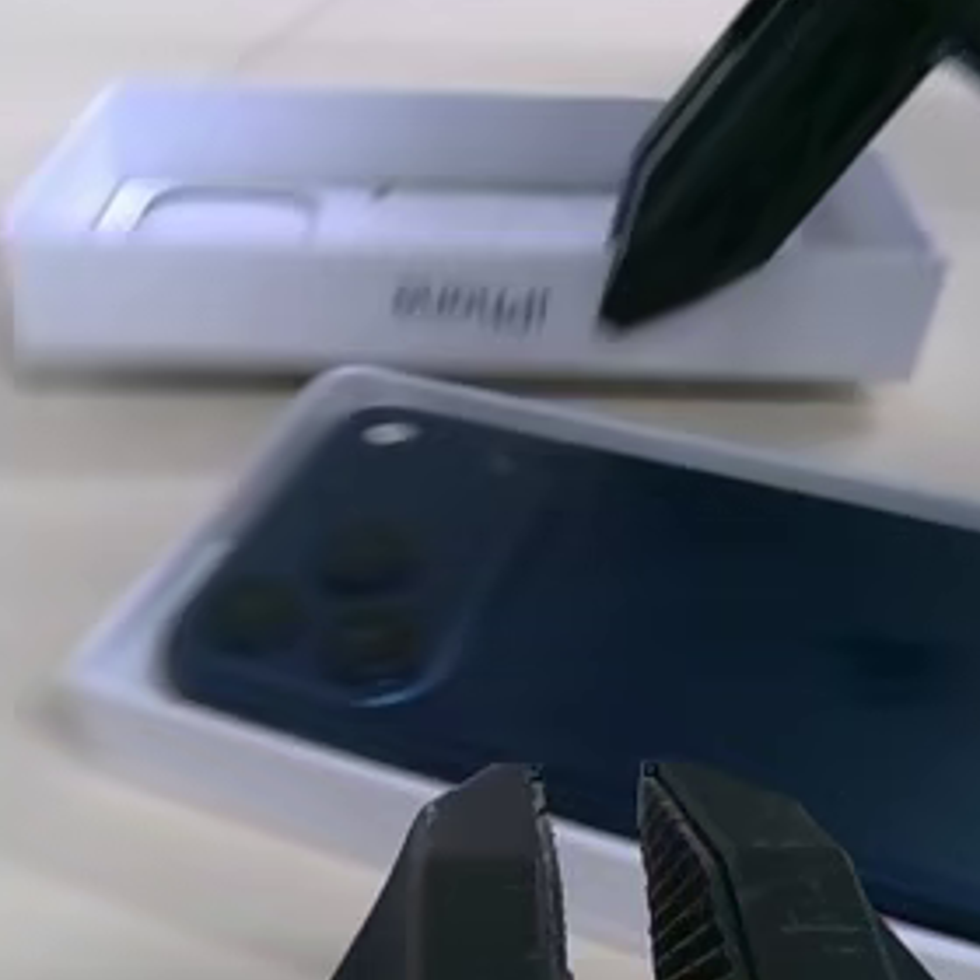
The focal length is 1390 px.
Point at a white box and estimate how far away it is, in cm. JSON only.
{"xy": [358, 204], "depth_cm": 33.9}
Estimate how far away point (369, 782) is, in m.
0.185
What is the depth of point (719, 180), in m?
0.243
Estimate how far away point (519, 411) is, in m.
0.247
